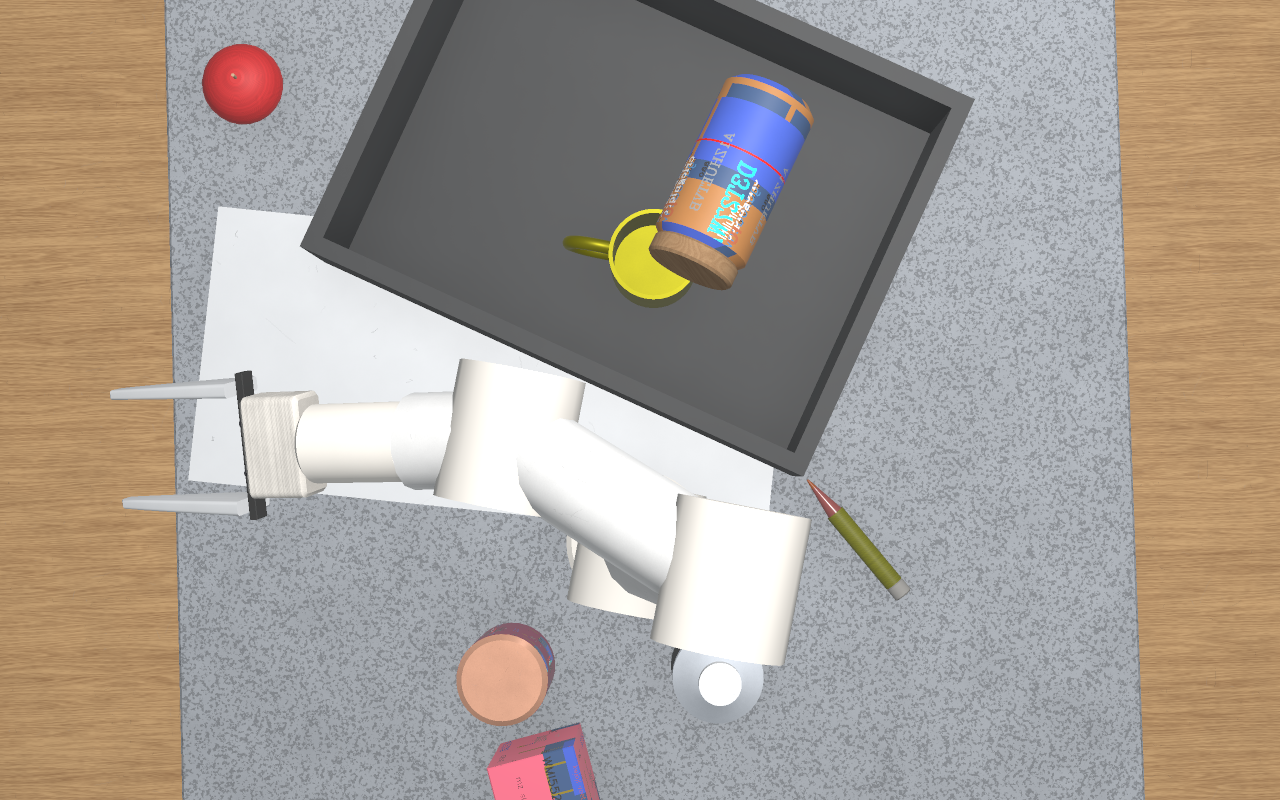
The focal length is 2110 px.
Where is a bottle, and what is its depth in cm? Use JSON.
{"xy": [715, 685], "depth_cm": 147.5}
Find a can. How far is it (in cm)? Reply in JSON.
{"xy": [506, 674], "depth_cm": 151.4}
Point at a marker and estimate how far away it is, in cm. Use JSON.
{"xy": [862, 545], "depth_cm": 162.3}
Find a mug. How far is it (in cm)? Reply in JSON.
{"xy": [634, 261], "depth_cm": 163.8}
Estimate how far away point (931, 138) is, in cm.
160.1
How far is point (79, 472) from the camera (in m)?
2.536
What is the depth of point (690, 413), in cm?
152.1
